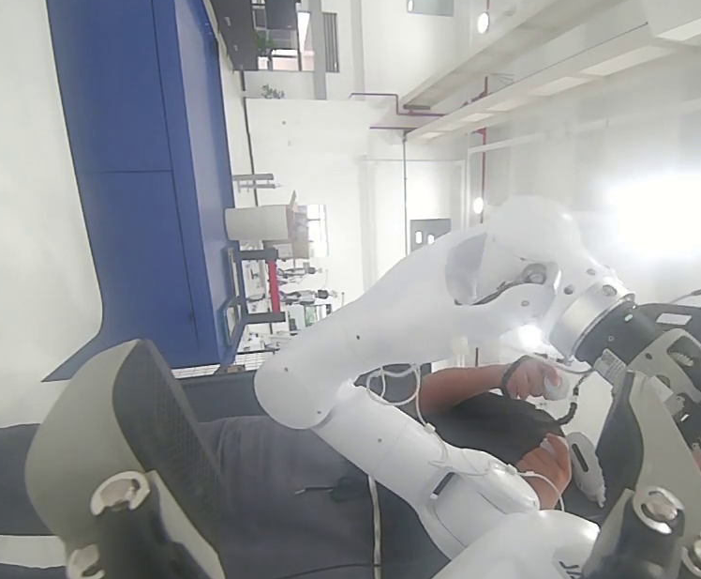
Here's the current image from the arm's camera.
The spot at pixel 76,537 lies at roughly 8.0 cm from the camera.
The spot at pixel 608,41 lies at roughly 449.3 cm from the camera.
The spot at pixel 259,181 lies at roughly 747.6 cm from the camera.
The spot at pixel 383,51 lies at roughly 685.2 cm from the camera.
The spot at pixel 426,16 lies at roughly 668.4 cm from the camera.
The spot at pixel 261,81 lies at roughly 719.0 cm from the camera.
